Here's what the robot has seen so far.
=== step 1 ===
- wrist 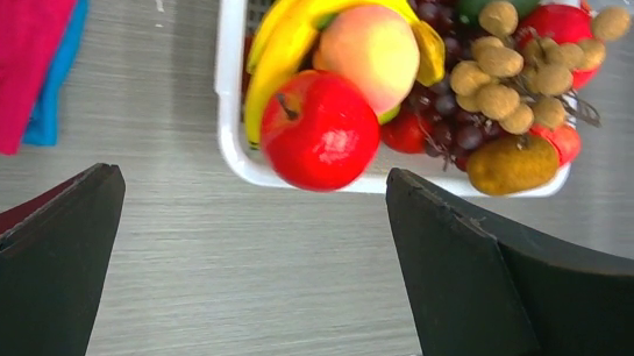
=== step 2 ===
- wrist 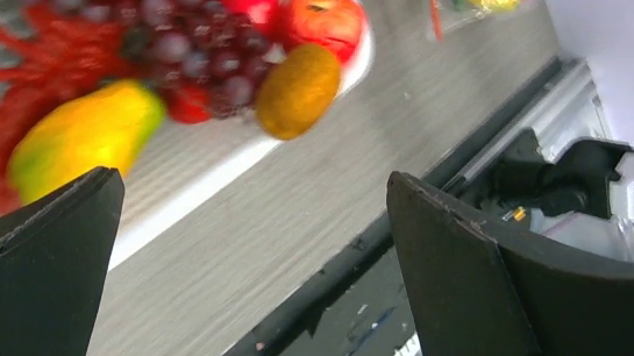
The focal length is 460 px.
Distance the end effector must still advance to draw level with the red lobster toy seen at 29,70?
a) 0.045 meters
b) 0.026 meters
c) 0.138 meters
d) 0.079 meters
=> c) 0.138 meters
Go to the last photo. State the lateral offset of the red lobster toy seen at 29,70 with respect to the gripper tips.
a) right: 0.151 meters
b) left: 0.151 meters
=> b) left: 0.151 meters
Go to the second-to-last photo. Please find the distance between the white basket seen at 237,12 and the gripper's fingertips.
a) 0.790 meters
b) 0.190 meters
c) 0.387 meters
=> b) 0.190 meters
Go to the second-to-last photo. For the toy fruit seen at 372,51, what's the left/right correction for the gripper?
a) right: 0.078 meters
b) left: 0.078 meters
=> a) right: 0.078 meters
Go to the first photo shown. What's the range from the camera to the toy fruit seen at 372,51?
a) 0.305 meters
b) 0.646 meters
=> a) 0.305 meters
